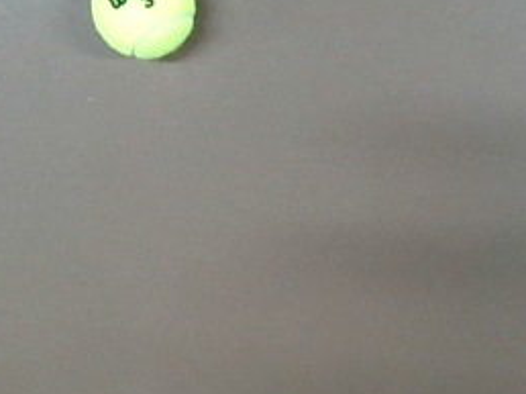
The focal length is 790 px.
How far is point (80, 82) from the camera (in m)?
0.58
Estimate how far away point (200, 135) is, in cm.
58.5
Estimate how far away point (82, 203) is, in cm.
59.1
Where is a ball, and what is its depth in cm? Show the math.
Position in the image: (141, 3)
Edges: (92, 7), (194, 7)
Apparent size = 194 - 92 = 102 px
Physical size ≈ 6.6 cm
Distance from the camera = focal length · physical size / apparent size = 790 · 6.6 / 102 = 51.1 cm
